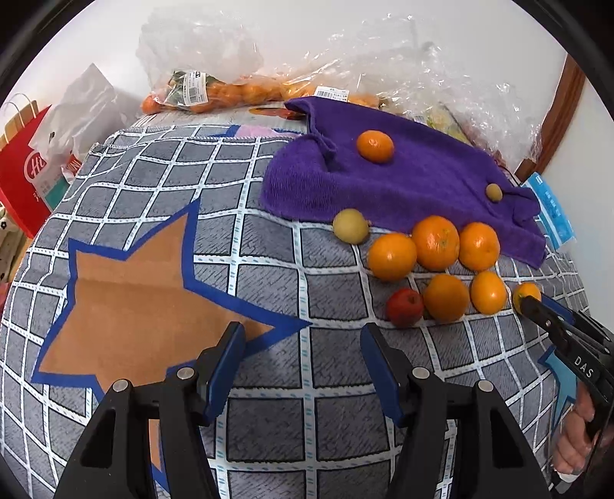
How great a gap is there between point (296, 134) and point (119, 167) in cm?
20.6

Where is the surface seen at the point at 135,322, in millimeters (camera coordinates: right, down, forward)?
(-97, 32, 109)

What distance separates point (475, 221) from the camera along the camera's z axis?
0.17 m

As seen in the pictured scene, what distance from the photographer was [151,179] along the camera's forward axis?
0.18 metres

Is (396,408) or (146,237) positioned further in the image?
(146,237)

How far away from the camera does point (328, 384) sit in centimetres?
10.6

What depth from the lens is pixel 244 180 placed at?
180 mm

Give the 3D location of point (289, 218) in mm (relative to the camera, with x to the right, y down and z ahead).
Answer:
(-10, -35, 169)

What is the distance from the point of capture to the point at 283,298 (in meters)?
0.13

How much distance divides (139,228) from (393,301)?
0.18 meters

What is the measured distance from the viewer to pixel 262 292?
131 millimetres

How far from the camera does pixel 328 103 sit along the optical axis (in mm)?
259

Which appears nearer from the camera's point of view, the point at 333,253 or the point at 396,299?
the point at 396,299

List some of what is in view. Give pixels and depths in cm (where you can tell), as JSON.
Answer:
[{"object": "red shopping bag", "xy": [23, 180]}, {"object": "checked bedspread", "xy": [268, 268], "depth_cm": 13.9}, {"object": "orange star", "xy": [134, 299], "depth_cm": 11.6}]

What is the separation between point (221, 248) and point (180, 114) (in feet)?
0.97

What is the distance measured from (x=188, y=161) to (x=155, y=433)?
22.7cm

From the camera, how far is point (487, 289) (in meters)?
0.14

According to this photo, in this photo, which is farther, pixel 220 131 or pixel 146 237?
pixel 220 131
